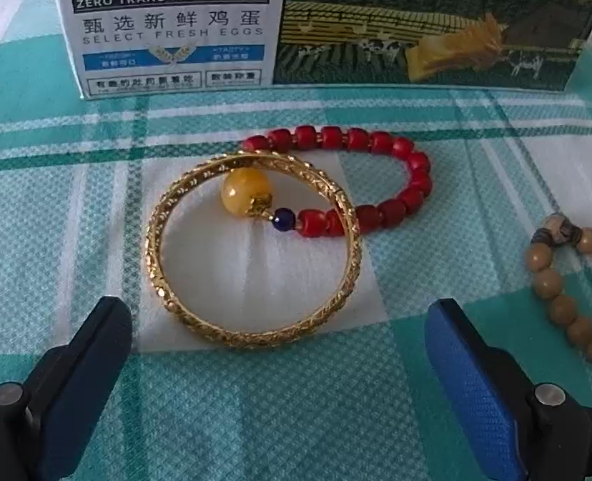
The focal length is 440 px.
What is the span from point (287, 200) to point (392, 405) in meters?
0.077

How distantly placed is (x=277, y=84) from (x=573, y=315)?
154 millimetres

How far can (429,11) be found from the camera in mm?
165

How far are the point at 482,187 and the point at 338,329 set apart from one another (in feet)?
0.297

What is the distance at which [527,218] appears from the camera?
0.167 metres

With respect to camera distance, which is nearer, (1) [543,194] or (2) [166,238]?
(2) [166,238]

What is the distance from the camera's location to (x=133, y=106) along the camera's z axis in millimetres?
171

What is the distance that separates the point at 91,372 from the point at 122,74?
0.422 ft

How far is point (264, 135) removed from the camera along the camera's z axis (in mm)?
171

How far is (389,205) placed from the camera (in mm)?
152

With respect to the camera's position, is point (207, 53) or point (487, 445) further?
point (207, 53)

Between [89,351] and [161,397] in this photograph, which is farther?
[161,397]

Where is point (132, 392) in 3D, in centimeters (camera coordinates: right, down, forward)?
(-4.4, 4.3, 11.1)

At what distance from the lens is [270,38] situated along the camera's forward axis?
0.165 metres

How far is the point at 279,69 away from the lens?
0.179m

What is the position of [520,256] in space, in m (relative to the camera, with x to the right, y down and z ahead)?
(0.087, 0.008, 0.156)

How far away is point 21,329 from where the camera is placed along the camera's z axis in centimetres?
11.4

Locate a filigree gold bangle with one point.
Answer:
(252, 251)
